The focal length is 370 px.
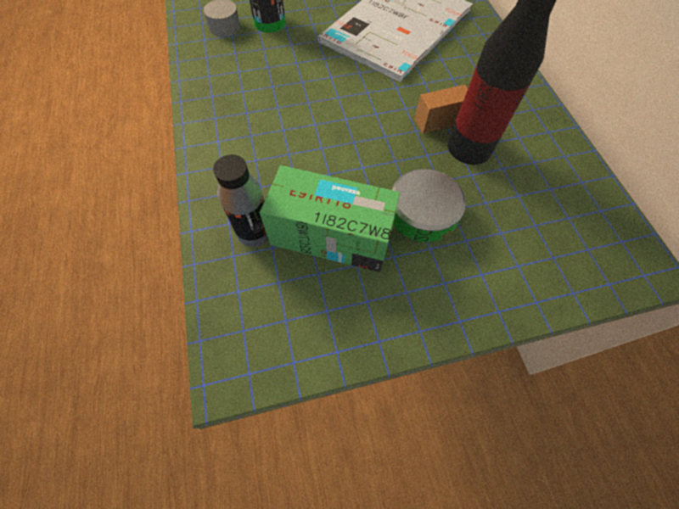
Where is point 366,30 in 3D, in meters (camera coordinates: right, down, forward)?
(0.043, -0.359, 0.593)

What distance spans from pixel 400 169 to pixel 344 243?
0.161m

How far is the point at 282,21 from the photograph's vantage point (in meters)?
0.601

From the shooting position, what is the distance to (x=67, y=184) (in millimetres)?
1442

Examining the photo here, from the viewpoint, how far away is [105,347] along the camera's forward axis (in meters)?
1.162

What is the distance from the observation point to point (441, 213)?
0.409 meters

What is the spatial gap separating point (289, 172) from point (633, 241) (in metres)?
0.407

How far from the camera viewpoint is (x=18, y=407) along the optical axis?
1.082 m

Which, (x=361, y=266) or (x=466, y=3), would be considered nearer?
(x=361, y=266)

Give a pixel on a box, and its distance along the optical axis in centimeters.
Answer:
(329, 217), 36.4 centimeters

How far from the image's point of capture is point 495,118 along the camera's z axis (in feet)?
1.361

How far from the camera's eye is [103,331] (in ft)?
3.888

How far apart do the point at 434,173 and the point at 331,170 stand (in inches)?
5.11

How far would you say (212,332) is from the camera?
38.2cm

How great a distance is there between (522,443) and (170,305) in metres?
1.153

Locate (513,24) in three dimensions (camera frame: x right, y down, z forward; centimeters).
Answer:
(16.1, -21.3, 34.2)

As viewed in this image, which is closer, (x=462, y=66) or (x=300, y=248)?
(x=300, y=248)

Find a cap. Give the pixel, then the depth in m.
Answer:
(221, 18), 0.574 m

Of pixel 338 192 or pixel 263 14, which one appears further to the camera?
pixel 263 14

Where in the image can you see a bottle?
(241,199)
